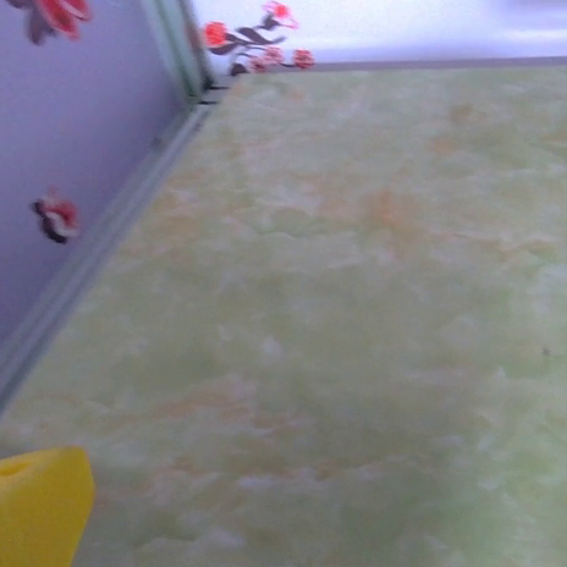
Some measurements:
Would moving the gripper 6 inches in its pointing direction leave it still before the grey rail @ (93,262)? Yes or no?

yes

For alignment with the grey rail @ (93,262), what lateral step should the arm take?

Approximately 16.8 centimetres left.

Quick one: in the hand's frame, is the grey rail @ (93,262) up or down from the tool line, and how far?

You'd move 7.3 centimetres down.

